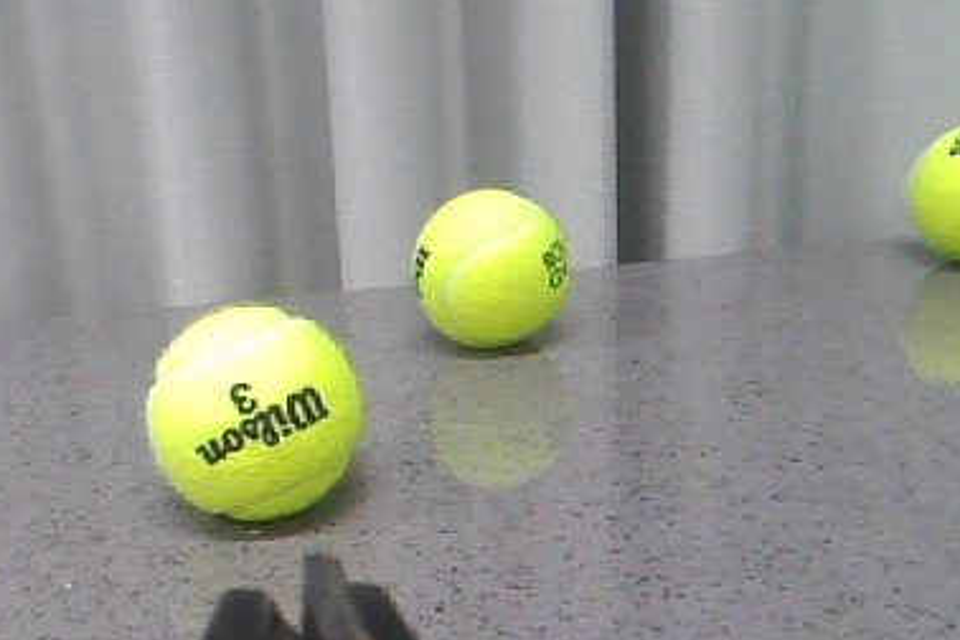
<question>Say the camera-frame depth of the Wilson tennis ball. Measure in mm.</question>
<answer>about 365 mm</answer>
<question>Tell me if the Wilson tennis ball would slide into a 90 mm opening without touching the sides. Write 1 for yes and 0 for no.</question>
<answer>1</answer>
